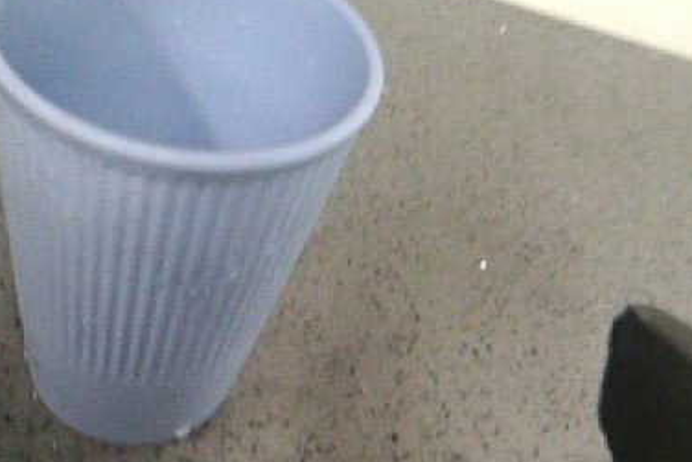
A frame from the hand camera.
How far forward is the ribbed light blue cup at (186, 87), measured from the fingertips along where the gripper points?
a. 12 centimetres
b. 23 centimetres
a
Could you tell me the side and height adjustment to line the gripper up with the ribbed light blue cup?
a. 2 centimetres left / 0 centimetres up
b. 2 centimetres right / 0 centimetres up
a
